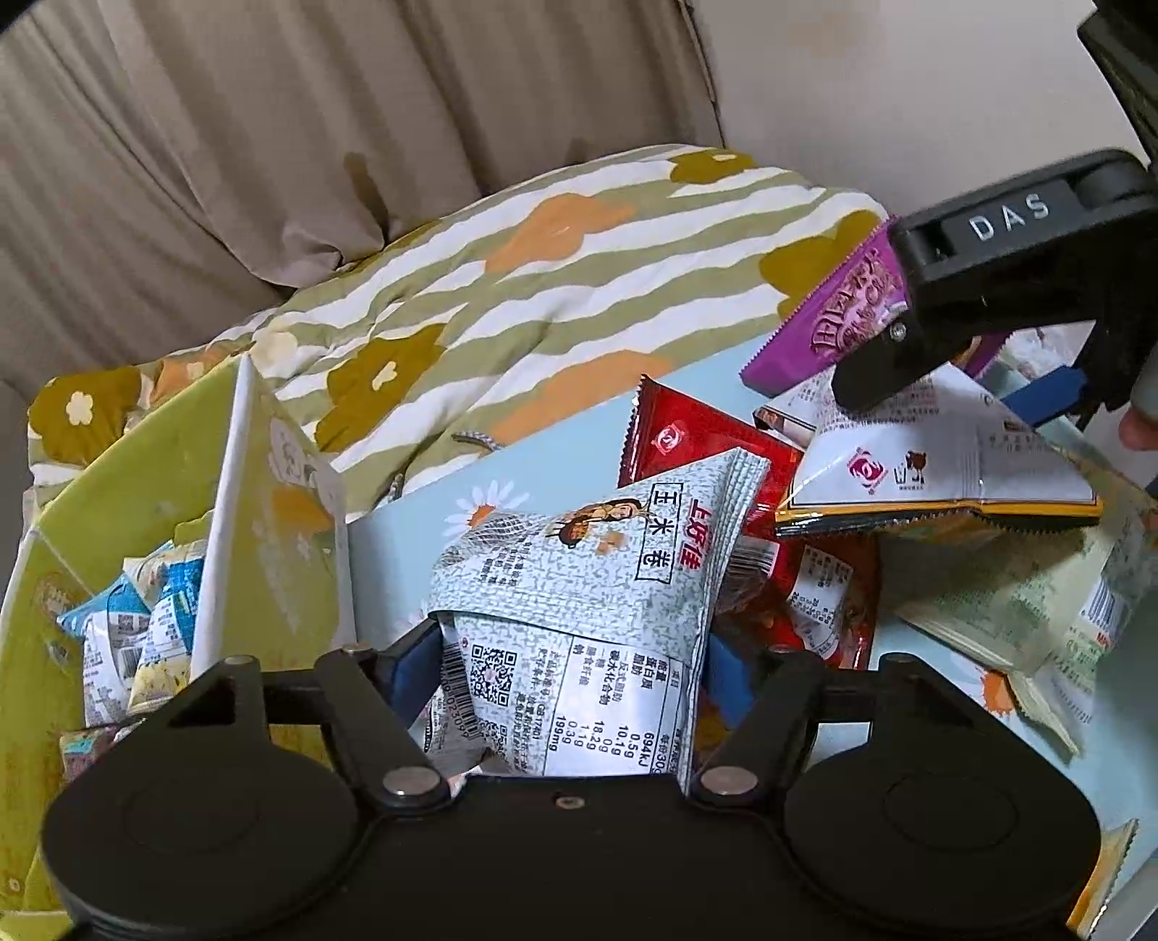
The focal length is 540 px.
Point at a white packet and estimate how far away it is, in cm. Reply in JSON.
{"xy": [572, 622], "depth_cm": 12.6}
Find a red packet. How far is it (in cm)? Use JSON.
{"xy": [673, 429], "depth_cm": 21.9}
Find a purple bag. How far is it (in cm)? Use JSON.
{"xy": [858, 299], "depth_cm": 22.6}
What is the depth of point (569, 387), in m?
0.631
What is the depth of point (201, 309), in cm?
112.2
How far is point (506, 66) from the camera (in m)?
0.959
